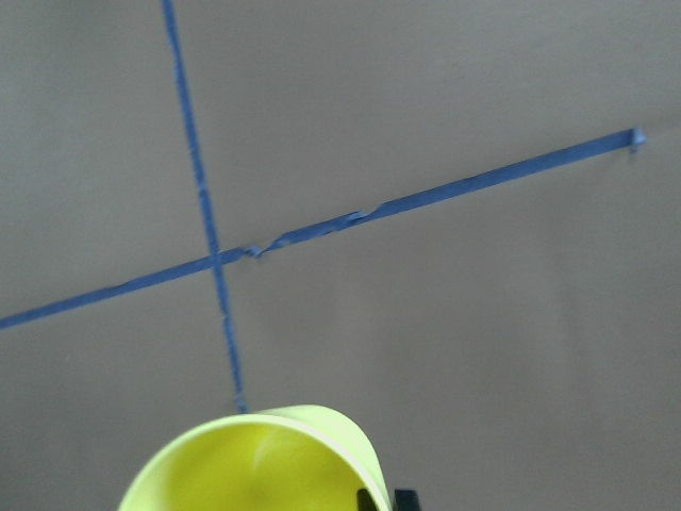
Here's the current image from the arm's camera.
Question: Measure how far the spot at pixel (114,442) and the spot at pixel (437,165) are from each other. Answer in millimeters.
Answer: 348

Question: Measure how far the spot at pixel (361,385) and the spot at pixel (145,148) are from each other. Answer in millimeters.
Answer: 267

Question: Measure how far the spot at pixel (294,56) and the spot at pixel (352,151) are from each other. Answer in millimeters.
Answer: 91

